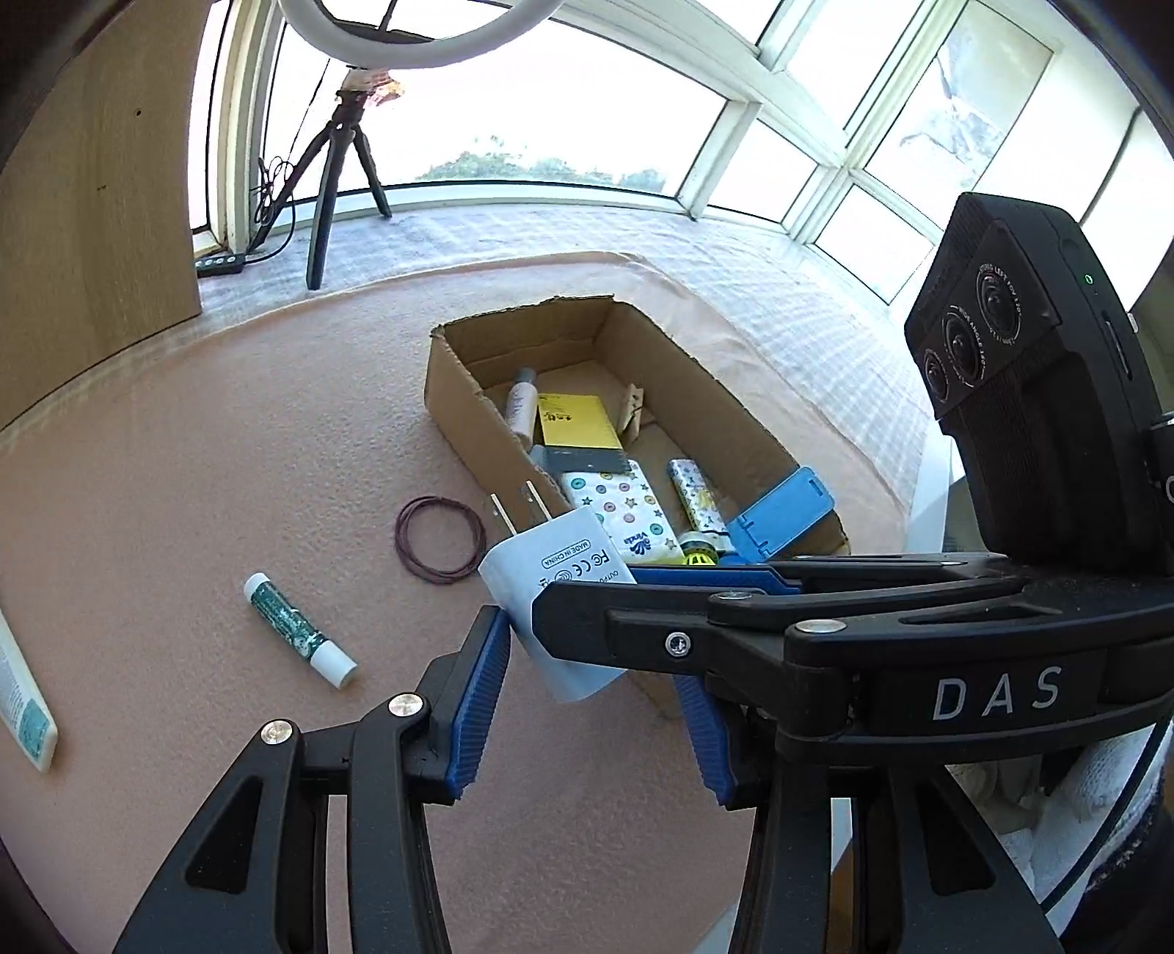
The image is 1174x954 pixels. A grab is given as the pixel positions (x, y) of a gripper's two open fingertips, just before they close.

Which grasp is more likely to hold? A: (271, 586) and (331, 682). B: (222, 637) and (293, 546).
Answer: B

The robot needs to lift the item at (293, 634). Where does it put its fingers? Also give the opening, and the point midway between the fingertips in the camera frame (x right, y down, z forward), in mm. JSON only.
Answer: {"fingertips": [[274, 660], [322, 607]], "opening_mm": 38, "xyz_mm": [-140, 64, 178]}

